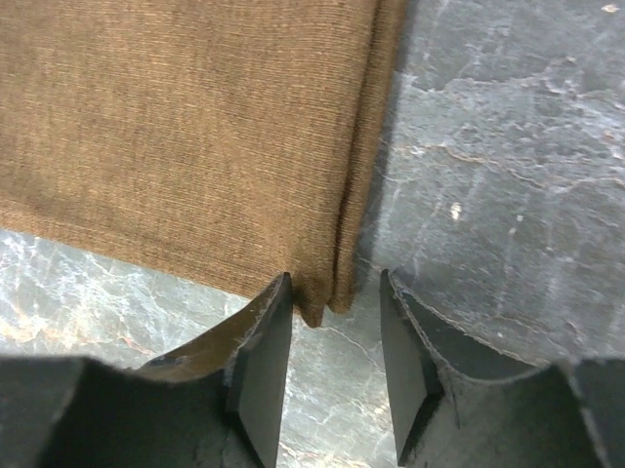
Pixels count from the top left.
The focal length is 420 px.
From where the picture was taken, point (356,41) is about 5.4 inches away.
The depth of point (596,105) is 4.9 inches.
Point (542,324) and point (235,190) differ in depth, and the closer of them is point (542,324).
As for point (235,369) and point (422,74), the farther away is point (422,74).
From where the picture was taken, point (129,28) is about 6.8 inches away.
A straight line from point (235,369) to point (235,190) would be 4.1 inches long.
